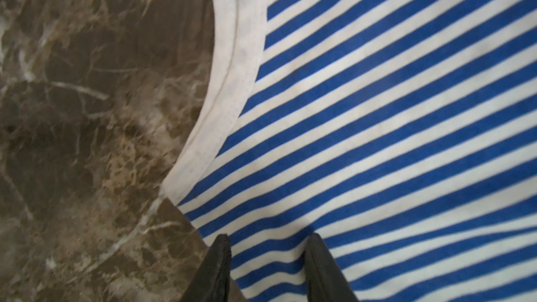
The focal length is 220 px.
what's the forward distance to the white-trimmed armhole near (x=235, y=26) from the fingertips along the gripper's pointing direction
0.042 metres.
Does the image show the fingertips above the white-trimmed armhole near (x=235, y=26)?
No.
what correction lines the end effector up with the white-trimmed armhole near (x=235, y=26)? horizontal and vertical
0.014 metres left, 0.079 metres up.
